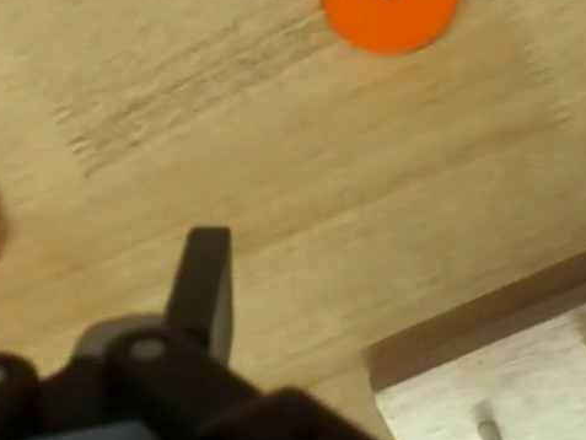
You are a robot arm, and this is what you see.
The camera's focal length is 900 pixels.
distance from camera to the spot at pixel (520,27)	24.7cm
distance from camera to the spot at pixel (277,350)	28.2cm
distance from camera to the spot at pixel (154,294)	27.5cm
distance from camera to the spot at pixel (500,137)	25.8cm
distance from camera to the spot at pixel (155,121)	25.6cm
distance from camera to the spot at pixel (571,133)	25.7cm
